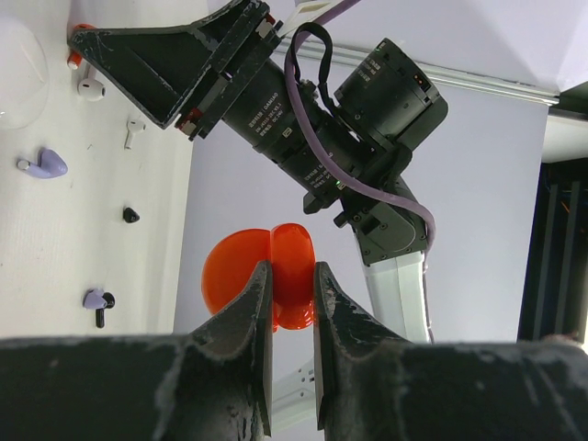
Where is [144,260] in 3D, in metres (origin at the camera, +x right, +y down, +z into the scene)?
(-0.207, 0.054, 0.476)

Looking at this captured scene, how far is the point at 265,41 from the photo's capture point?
21.4 centimetres

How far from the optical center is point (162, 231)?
56.0cm

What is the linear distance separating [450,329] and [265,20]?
37.50 inches

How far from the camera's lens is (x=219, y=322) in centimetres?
8.5

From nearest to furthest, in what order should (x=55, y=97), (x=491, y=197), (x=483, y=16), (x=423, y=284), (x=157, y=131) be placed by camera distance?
(x=55, y=97), (x=423, y=284), (x=157, y=131), (x=483, y=16), (x=491, y=197)

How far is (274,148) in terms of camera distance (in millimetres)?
258

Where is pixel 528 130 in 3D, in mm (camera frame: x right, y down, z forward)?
(634, -249, 982)

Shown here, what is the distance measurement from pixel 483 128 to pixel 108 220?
95.2cm

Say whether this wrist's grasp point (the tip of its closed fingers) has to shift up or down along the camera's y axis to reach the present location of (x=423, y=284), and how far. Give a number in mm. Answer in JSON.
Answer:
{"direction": "down", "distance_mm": 43}

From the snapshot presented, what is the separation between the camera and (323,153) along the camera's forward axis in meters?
0.246

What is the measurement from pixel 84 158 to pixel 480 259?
96.7 cm

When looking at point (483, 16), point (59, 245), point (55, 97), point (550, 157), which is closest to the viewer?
point (55, 97)

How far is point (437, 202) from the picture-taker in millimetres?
939

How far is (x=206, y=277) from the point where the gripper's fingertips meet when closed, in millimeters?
41

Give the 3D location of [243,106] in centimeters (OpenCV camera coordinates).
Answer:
(-3.8, -7.6, 24.1)

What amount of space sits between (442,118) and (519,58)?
0.780m

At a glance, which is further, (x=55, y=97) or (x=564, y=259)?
(x=564, y=259)

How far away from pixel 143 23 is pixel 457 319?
0.956 m

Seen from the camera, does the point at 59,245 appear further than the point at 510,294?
No

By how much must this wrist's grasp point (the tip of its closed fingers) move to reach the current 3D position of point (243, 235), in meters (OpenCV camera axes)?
(-0.023, -0.012, 0.017)

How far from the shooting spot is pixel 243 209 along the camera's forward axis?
0.853m

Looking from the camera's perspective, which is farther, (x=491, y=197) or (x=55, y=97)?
(x=491, y=197)

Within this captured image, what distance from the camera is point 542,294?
216.6 cm

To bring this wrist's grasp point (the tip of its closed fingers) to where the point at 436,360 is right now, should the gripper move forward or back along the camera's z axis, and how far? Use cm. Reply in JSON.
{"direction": "back", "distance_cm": 11.6}

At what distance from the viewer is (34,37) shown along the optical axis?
0.185 meters

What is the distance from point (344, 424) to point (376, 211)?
0.222 meters
